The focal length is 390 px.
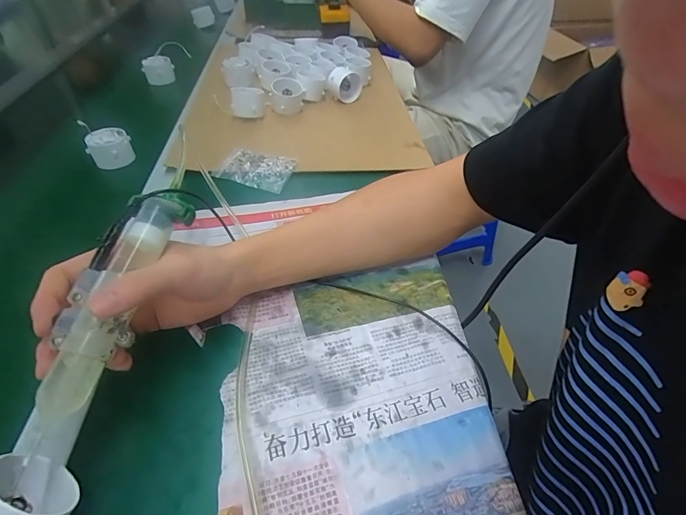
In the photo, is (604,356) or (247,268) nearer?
(604,356)

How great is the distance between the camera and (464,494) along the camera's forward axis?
0.844ft

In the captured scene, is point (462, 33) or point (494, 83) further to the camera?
point (494, 83)

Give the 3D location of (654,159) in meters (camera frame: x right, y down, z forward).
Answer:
(0.071, -0.022, 0.089)

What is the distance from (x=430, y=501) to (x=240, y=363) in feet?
0.562

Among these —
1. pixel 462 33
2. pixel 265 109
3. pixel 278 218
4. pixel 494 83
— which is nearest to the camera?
pixel 278 218

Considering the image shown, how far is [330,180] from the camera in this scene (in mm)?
504

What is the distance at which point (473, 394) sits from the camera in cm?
30.8

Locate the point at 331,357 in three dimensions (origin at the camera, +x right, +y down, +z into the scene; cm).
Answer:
(-1.0, 8.3, 32.6)

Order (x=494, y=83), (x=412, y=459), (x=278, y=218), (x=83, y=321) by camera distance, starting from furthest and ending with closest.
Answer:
1. (x=494, y=83)
2. (x=278, y=218)
3. (x=412, y=459)
4. (x=83, y=321)

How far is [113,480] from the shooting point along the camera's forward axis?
0.827 ft

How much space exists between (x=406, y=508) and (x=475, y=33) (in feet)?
3.137

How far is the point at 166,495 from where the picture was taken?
0.253 metres

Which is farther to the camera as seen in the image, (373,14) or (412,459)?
(373,14)

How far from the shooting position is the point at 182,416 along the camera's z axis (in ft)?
0.951

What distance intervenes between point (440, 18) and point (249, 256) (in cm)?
72.2

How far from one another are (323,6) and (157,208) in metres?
0.840

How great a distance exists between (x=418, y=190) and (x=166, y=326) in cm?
25.8

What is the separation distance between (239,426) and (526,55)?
1.022 meters

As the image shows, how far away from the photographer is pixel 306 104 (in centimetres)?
65.3

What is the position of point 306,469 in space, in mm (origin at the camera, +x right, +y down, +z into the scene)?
(-25, 144, 264)

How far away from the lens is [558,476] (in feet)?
0.982

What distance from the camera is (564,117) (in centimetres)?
29.6
